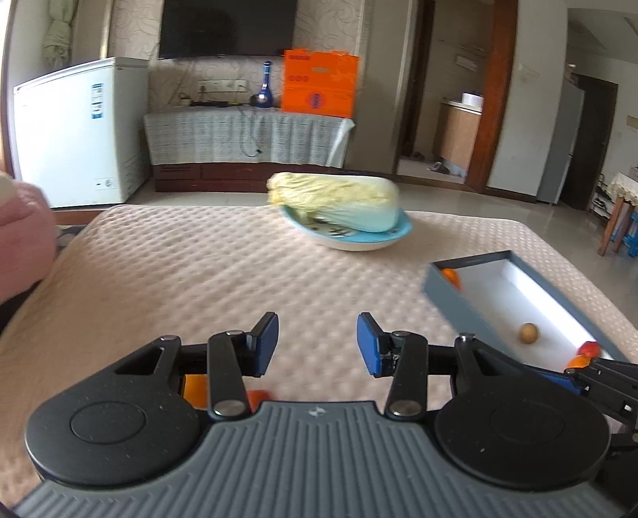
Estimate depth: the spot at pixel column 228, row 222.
17.5 inches
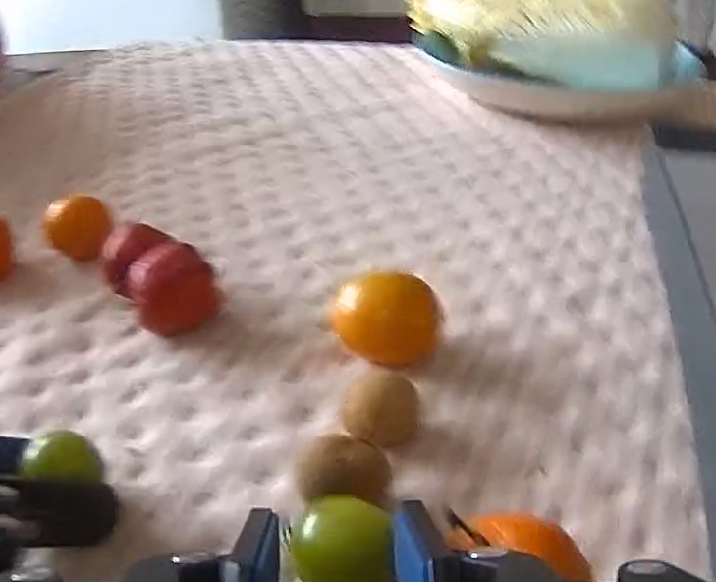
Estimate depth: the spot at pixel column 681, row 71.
17.4 inches
